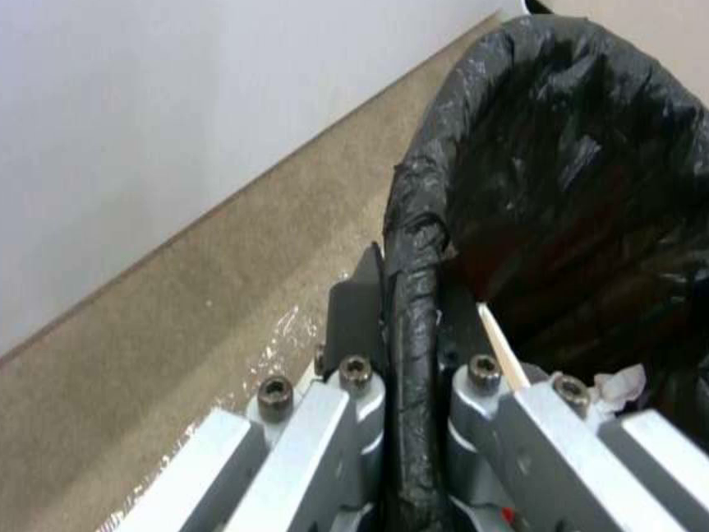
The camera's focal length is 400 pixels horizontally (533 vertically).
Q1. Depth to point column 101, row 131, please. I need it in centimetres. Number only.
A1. 40.6

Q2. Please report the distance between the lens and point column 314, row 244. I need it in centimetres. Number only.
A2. 65.3

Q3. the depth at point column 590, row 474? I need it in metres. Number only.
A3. 0.064

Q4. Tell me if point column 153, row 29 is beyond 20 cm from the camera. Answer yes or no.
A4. Yes

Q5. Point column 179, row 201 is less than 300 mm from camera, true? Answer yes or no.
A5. No

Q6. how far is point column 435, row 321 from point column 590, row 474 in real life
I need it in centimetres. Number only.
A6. 4.6

